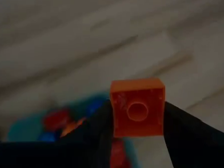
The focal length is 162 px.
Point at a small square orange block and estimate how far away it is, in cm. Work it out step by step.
Position in the image: (137, 107)
Edge pixels: (137, 79), (140, 136)
Apparent size = √((140 − 137)² + (136 − 79)²) = 57 px
True size ≈ 3.3 cm
Distance from the camera = focal length × true size / apparent size = 162 × 3.3 / 57 = 9.4 cm
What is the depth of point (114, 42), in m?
0.252
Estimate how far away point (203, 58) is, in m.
0.280
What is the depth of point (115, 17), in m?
0.251
